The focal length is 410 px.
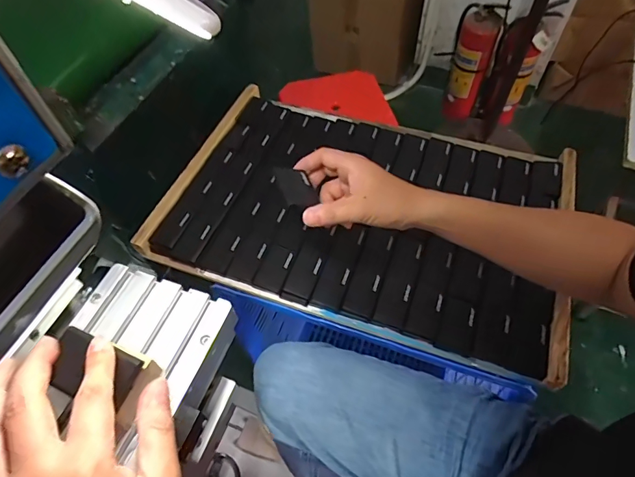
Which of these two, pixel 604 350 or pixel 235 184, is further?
pixel 604 350

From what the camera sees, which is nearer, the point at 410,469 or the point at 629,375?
the point at 410,469

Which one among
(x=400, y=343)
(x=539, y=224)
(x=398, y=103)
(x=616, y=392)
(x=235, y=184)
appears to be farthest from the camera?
(x=398, y=103)

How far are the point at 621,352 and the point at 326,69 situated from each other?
158.6 centimetres

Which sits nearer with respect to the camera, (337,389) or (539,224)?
(539,224)

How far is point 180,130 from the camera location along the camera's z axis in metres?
1.12

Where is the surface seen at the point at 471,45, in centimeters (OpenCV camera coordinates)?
(55.7, -69.6, 148.3)

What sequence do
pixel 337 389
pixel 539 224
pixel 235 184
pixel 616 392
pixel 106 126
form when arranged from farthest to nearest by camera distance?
pixel 616 392 → pixel 106 126 → pixel 235 184 → pixel 337 389 → pixel 539 224

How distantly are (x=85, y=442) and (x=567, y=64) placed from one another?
6.285ft

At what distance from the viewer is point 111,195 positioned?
0.90 m

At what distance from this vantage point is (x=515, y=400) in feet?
1.74

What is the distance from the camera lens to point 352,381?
1.629ft

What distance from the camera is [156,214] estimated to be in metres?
0.62

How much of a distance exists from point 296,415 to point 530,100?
1.79m

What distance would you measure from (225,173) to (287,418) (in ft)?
1.29

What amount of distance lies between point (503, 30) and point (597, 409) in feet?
4.08

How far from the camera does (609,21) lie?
1.47 m

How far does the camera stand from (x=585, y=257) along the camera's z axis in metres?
0.43

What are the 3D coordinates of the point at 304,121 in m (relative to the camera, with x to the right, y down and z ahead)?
(-0.025, -0.215, 0.757)

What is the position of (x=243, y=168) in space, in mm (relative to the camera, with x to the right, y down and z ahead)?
(-124, -117, 689)

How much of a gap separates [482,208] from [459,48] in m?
1.28

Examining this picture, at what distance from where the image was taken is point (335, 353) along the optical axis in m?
0.53

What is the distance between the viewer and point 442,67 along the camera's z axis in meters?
1.69
